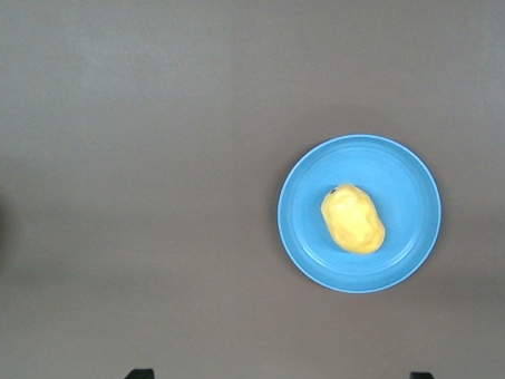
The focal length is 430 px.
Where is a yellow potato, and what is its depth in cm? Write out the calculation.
Pixel: (352, 222)
Edges: (336, 187), (368, 252)
Size in the image = sqrt((368 - 336)**2 + (252 - 187)**2) = 72 px
Real size ~ 8.7 cm
Depth = focal length * real size / size in the image = 430 * 8.7 / 72 = 52.0 cm
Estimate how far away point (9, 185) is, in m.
0.553
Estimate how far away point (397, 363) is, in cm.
59.7
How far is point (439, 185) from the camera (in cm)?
53.6
